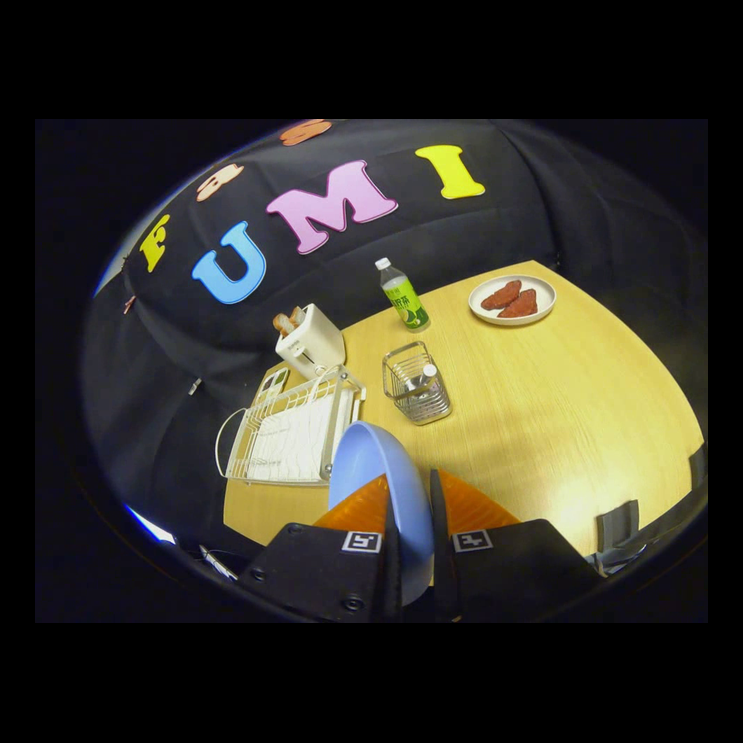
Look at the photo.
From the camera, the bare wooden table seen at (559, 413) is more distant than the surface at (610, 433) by 7 cm.
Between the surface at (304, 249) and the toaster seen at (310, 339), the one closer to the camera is the toaster seen at (310, 339).
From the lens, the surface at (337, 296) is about 74 cm away.
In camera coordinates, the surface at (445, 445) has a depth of 29 cm.
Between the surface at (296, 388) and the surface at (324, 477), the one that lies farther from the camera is the surface at (296, 388).
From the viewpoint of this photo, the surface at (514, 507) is 17 cm away.
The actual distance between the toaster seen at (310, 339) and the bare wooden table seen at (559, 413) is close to 51 cm.
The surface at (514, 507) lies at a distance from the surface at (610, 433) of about 16 cm.
